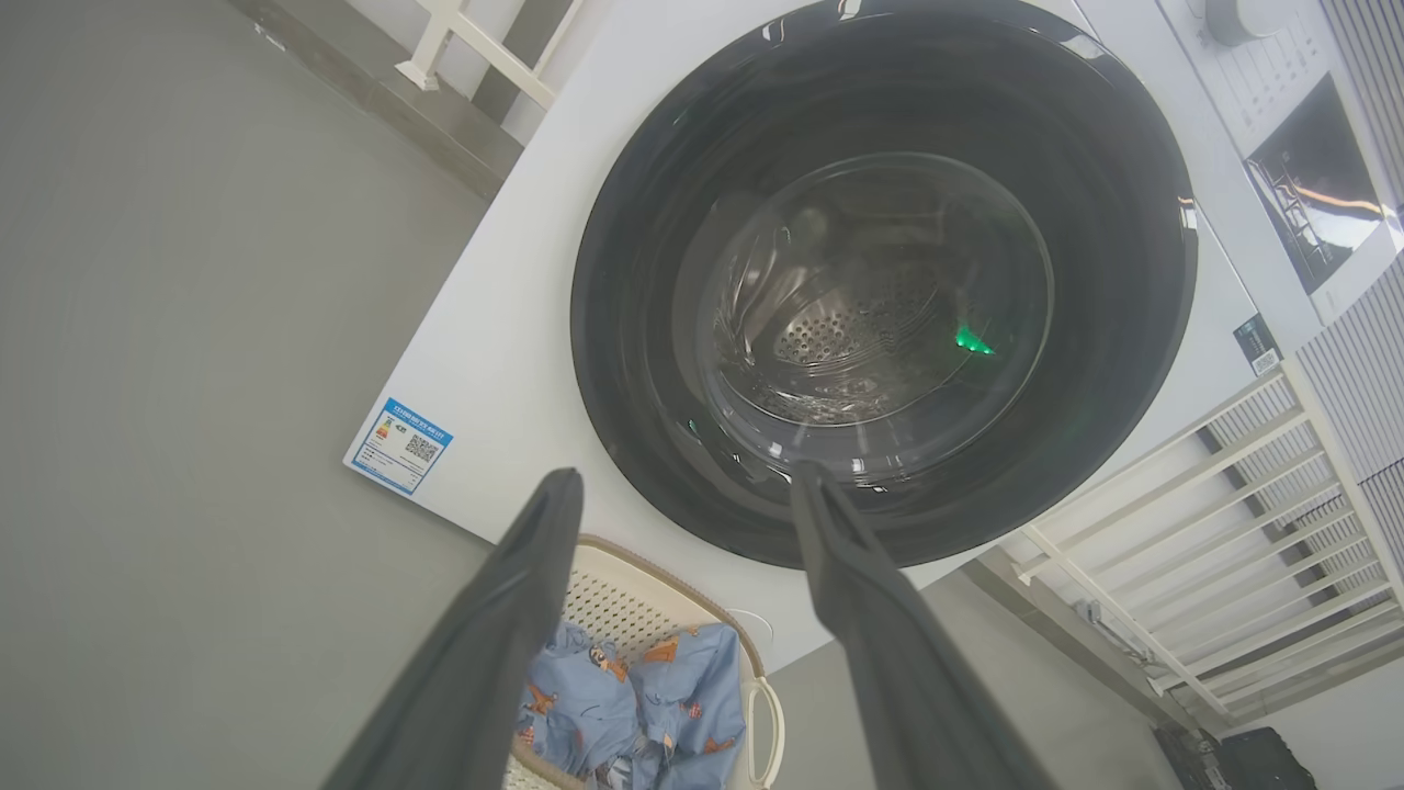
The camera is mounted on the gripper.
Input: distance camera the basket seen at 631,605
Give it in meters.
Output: 0.614
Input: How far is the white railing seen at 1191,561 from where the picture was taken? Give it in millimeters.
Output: 1816
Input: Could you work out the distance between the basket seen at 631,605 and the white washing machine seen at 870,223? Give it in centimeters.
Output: 46.3
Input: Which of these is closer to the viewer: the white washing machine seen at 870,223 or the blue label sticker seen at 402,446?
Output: white washing machine
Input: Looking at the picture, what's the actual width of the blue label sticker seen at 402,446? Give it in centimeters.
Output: 6.7
